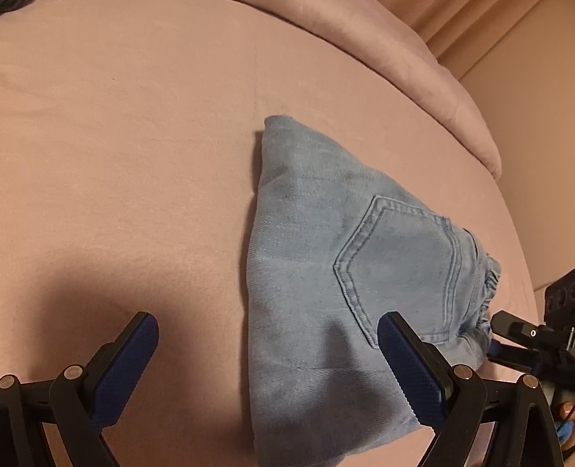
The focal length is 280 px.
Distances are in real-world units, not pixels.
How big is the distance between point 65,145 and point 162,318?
0.112 metres

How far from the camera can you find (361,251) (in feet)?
0.476

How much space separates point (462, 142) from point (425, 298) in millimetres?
606

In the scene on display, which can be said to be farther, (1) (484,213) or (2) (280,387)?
(1) (484,213)

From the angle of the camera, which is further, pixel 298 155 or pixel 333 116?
pixel 333 116

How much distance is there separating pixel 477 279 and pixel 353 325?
10.8cm

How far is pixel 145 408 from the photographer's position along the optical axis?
90 mm

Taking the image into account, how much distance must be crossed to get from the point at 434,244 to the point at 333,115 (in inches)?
7.35

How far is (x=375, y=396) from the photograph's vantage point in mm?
115

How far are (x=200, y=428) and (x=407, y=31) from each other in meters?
1.163

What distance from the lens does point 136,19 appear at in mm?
191

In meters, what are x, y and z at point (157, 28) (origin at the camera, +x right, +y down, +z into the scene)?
(-0.127, -0.207, 0.201)

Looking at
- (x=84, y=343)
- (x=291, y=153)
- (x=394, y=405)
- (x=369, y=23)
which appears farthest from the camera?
(x=369, y=23)

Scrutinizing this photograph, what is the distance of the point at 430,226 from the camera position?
0.510ft

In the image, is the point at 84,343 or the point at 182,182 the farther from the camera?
the point at 182,182

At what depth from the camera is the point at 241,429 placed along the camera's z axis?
107 millimetres

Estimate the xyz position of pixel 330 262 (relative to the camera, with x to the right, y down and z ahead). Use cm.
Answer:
(2.2, 1.5, 14.1)

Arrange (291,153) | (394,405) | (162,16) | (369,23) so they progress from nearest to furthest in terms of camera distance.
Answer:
(394,405), (291,153), (162,16), (369,23)

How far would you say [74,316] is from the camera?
9.0 cm

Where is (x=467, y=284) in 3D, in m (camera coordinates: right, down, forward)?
(0.126, 0.035, 0.165)

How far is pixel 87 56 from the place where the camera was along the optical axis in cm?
14.5

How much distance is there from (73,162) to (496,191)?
2.818 feet

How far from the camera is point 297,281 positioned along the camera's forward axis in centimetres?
13.1
